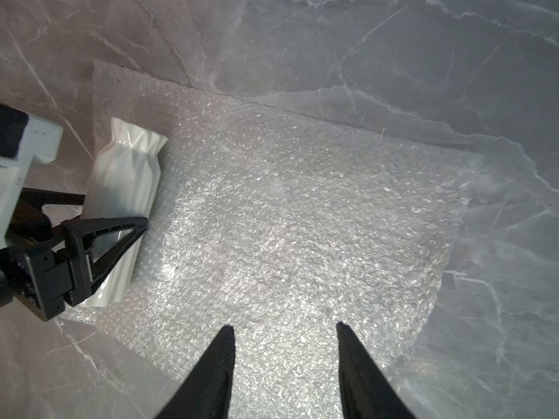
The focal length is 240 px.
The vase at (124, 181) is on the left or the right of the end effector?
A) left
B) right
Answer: A
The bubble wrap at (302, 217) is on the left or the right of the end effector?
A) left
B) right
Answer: B
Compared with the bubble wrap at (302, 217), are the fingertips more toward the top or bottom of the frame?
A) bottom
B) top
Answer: A
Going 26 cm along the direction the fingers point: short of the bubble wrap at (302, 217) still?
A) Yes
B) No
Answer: B
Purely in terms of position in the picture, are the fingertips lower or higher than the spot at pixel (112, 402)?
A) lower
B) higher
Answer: B
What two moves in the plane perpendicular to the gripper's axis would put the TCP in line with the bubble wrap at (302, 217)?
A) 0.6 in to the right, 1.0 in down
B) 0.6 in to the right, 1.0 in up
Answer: A
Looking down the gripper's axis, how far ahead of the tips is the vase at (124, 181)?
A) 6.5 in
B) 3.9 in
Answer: A
